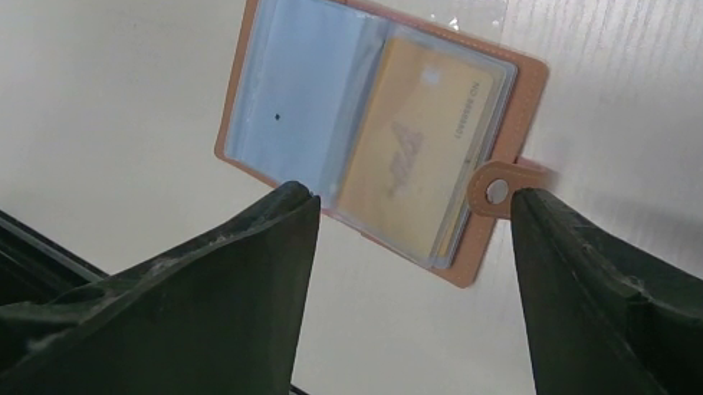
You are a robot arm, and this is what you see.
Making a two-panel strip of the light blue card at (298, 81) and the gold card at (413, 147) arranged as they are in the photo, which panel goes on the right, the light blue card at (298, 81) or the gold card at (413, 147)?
The gold card
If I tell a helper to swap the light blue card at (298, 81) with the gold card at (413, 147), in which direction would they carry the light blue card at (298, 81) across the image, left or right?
Right
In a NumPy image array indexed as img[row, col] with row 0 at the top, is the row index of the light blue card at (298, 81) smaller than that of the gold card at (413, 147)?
Yes
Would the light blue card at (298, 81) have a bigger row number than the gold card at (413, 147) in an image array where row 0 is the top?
No
